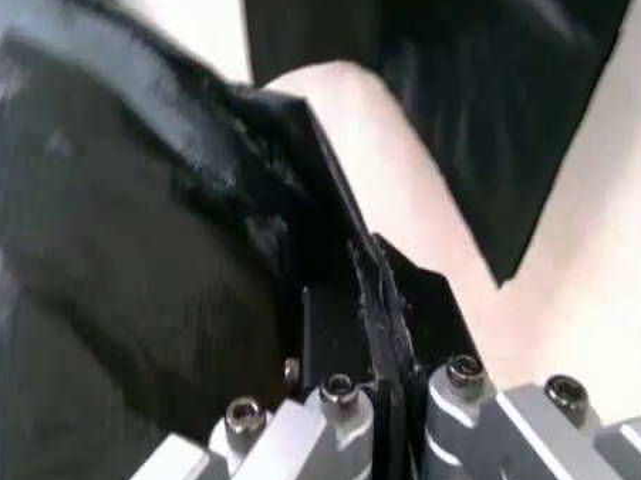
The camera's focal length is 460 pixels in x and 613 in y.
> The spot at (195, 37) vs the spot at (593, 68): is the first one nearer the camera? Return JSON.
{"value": false}
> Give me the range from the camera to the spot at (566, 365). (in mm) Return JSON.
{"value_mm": 361}
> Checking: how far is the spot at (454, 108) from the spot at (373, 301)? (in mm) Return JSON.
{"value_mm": 213}
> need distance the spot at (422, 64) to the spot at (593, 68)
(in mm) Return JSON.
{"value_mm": 147}
